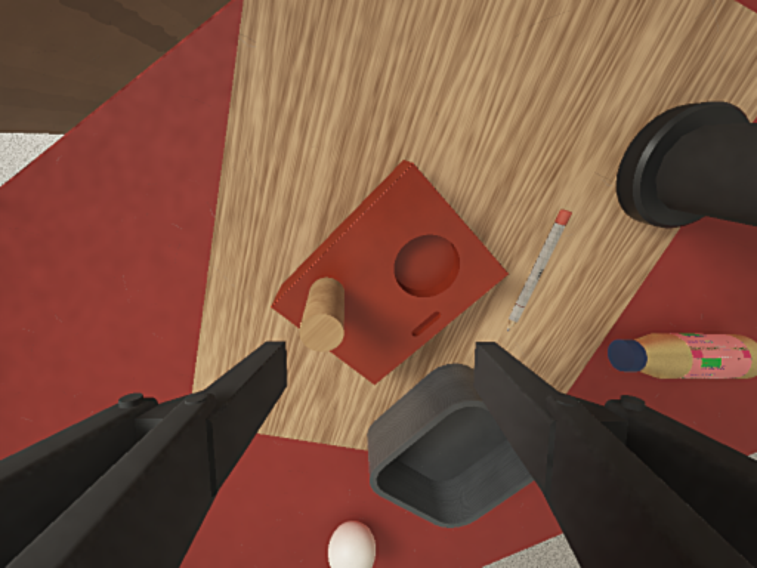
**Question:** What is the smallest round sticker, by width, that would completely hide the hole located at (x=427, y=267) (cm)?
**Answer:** 4.8

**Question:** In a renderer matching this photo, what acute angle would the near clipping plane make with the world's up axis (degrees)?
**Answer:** 66

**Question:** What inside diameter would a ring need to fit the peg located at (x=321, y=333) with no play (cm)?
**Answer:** 2.5

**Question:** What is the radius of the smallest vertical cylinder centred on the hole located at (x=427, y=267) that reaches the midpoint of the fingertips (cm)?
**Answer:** 4.3

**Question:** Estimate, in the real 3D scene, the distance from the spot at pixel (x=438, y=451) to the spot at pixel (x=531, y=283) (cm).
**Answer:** 21.8

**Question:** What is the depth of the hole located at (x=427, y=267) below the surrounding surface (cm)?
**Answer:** 1.4

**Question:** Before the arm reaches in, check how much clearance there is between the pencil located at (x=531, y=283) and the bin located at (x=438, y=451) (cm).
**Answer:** 5.2

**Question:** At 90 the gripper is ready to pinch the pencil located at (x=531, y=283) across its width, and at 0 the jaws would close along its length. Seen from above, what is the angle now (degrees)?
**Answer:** 75

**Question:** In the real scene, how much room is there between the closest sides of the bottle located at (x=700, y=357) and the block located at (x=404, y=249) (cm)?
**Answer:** 16.0

